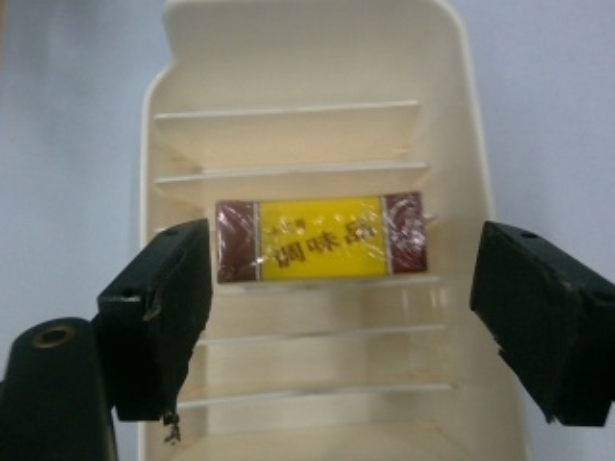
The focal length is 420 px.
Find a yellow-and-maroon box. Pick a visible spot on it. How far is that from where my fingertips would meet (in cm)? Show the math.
Where the fingertips would meet: pixel (334, 254), depth ≈ 11.2 cm
Yellow-and-maroon box: pixel (319, 239), depth ≈ 11.5 cm
Forward = object depth - fingertip depth = 11.5 - 11.2 = 0.3 cm
Right of the fingertips ≈ -0.4 cm
Down from the fingertips ≈ -0.4 cm
Distance = √(forward² + right² + down²) = √(0.3² + (-0.4)² + (-0.4)²) = 0.6 cm
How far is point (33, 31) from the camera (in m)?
0.265
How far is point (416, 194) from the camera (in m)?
0.118
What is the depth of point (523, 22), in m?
0.275
